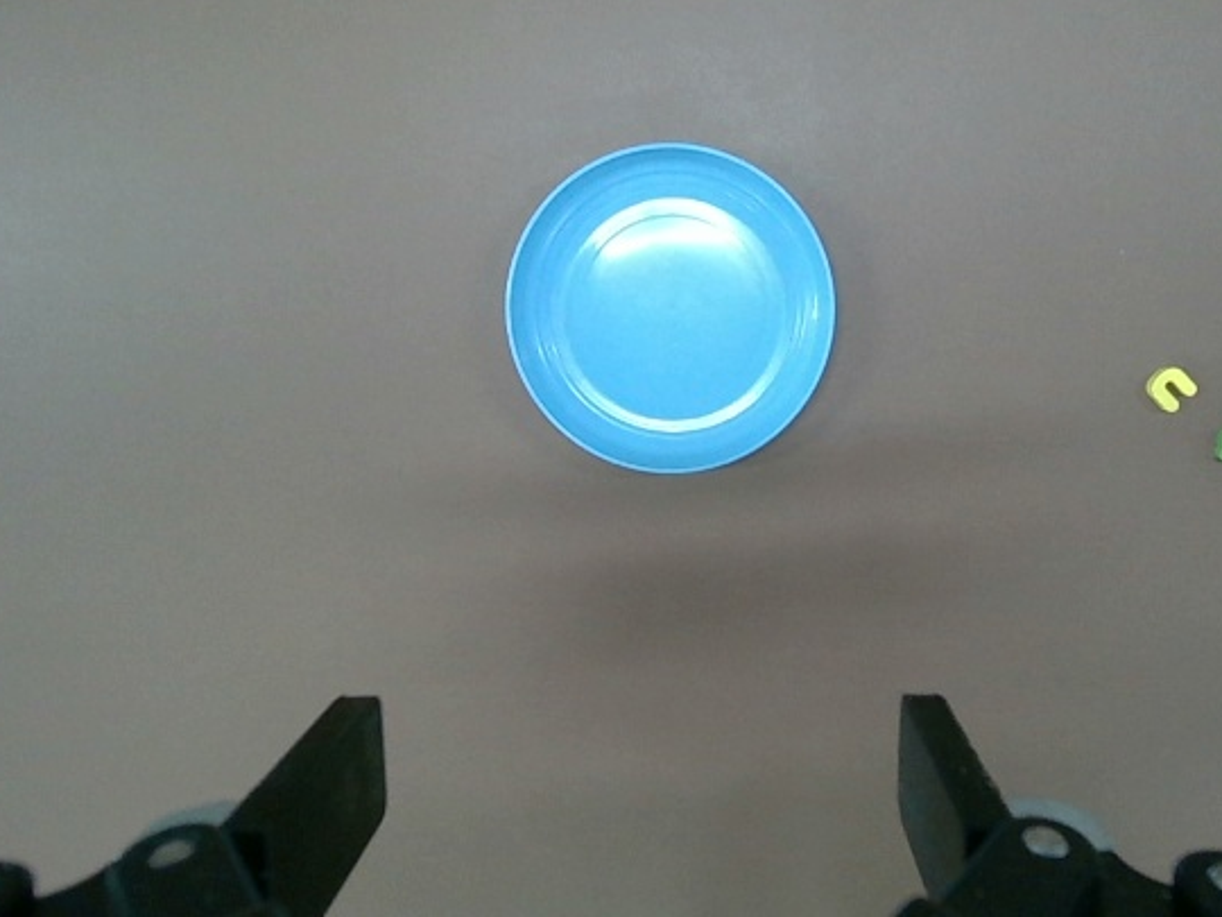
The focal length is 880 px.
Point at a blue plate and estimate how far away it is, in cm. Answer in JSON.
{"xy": [670, 288], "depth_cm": 54.1}
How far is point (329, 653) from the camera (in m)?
0.584
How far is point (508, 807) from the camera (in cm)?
59.3
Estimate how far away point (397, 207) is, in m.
0.546
